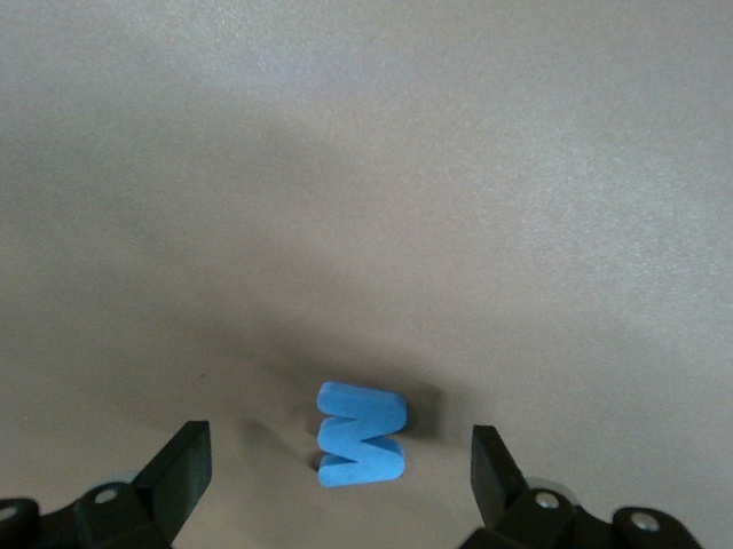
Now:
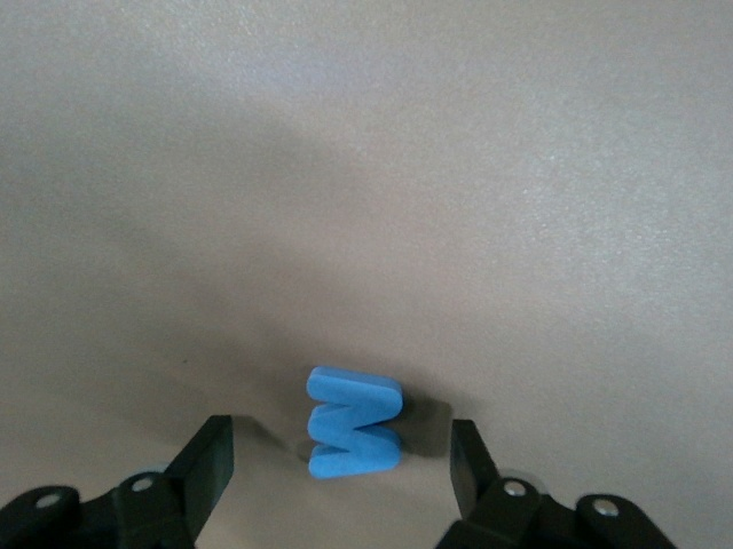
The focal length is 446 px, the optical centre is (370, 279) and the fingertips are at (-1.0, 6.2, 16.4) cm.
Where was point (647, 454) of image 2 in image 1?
[652, 452]
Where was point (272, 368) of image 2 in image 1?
[274, 369]
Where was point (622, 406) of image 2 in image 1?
[626, 406]
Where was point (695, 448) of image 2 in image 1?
[699, 448]
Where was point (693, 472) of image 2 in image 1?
[694, 471]
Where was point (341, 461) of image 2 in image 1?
[349, 471]
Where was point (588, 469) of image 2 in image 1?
[593, 465]
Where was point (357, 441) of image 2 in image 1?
[364, 452]
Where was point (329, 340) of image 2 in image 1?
[333, 340]
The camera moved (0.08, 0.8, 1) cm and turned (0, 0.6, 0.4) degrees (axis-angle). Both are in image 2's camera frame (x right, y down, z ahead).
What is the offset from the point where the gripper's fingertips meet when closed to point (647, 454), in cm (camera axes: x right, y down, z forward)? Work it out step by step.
Same point in image 1: (652, 452)
Lens distortion: small
With the camera's turn undone = (652, 452) rotated by (0, -0.6, -0.4) degrees = (647, 449)
Disparity in y = 449 - 454 = -5 px, too small to triangulate
Depth: about 15.5 cm
Right of the camera: about 9.8 cm
Down from the camera: about 6.2 cm
Offset = (right, down, depth) - fingertips = (9.8, 6.2, 15.5) - (-1.0, 6.2, 16.4) = (10.8, 0.0, -0.9) cm
Would the fingertips close on that exact spot? no
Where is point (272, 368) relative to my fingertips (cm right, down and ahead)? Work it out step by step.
Same point in image 1: (274, 369)
Lens distortion: small
With the camera's turn undone = (274, 369) rotated by (0, -0.6, -0.4) degrees = (270, 370)
Disparity in x = 270 - 272 = -2 px, too small to triangulate
Depth: about 14.9 cm
Right of the camera = (x - centre x) * depth / focal length = (272 - 370) * 14.9 / 446 = -3.3 cm
Down from the camera = (y - centre y) * depth / focal length = (368 - 279) * 14.9 / 446 = 3.0 cm
Offset = (right, down, depth) - fingertips = (-3.3, 3.0, 14.9) - (-1.0, 6.2, 16.4) = (-2.3, -3.2, -1.5) cm
Would the fingertips close on that exact spot? no
